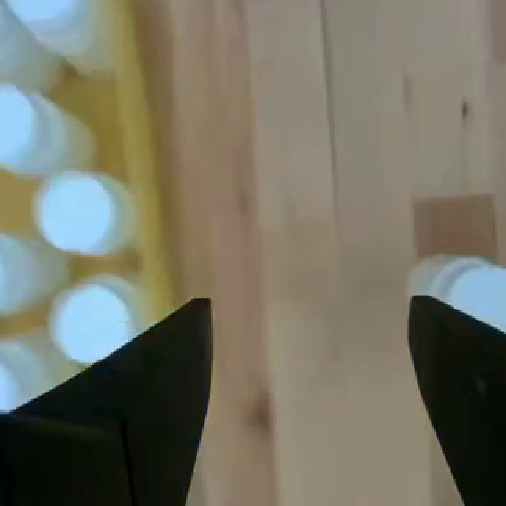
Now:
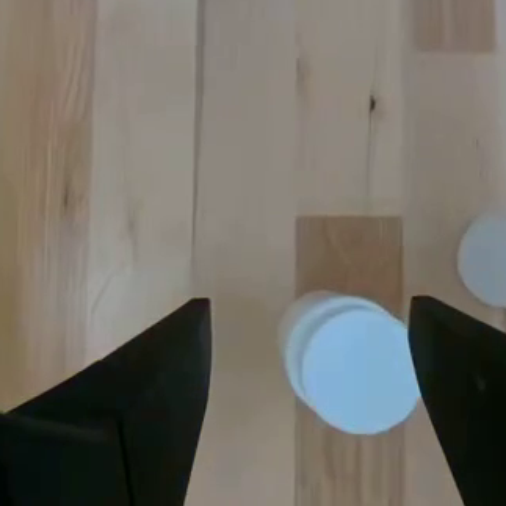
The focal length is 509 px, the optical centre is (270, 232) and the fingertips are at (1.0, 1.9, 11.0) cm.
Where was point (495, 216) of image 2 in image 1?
out of view
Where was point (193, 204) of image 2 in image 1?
[334, 198]
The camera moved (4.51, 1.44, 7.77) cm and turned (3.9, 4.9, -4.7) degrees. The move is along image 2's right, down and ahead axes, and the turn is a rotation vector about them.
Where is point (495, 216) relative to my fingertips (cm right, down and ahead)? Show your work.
In image 1: out of view, so can't triangulate
Estimated depth ≈ 20.5 cm
Right of the camera = (x − centre x) × depth ÷ focal length = (495 − 270) × 20.5 ÷ 509 = 9.1 cm
Down from the camera = (y − centre y) × depth ÷ focal length = (216 − 232) × 20.5 ÷ 509 = -0.6 cm
From the fingertips = (right, down, depth) − fingertips = (9.1, -0.6, 20.5) − (1.0, 1.9, 11.0) = (8.1, -2.5, 9.5) cm
Between the fingers? no
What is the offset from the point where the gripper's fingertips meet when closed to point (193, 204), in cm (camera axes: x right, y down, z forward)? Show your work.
In image 1: (334, 198)
Lens distortion: small
Corrected for the turn = (334, 198) rotated by (-3.9, -4.9, 4.7) degrees = (291, 236)
Shift in x = 291 − 193 = 98 px
Pixels from centre = 291 − 270 = 21 px
Depth = (focal length × move right − pixels from centre × move ahead) ÷ shift = (509 × 4.51 − 21 × 7.77) ÷ 98 = (2295.59 − 163.17) ÷ 98 = 2132.42 ÷ 98 = 21.8 cm
Right of the camera = (x − centre x) × depth ÷ focal length = (193 − 270) × 21.8 ÷ 509 = -3.3 cm
Down from the camera = (y − centre y) × depth ÷ focal length = (204 − 232) × 21.8 ÷ 509 = -1.2 cm
From the fingertips = (right, down, depth) − fingertips = (-3.3, -1.2, 21.8) − (1.0, 1.9, 11.0) = (-4.3, -3.1, 10.8) cm
Between the fingers? no
